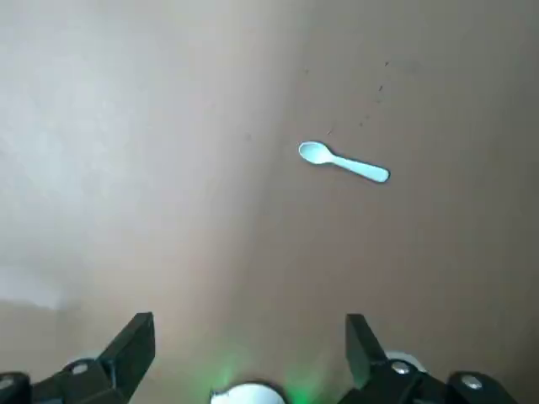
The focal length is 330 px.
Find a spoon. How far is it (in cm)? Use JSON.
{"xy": [344, 162], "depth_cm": 53.8}
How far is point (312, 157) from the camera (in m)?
0.538
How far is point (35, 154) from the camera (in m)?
0.547
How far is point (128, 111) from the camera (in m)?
0.521
